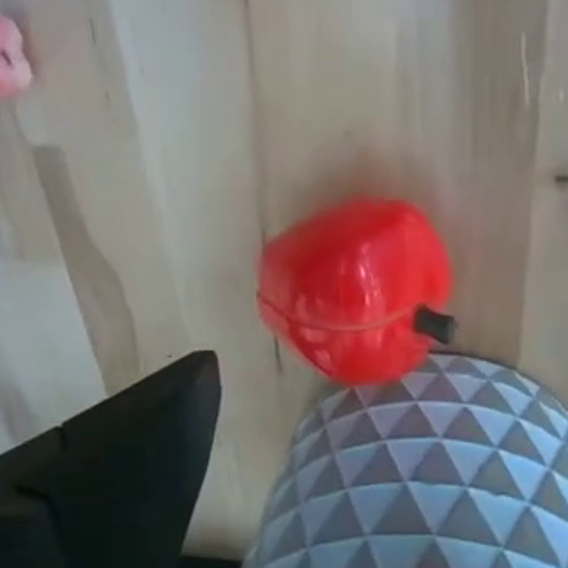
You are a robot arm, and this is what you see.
Is it true that the red fruit near (344, 298) is within 4 cm of the gripper's pointing axis? -> Yes.
Do the gripper's fingertips sit within 8 cm of the white patterned pot near (423, 476), measured in a straight line? -> Yes.
do the fingertips overshoot the red fruit near (344, 298) when the gripper goes 10 cm forward? -> Yes.
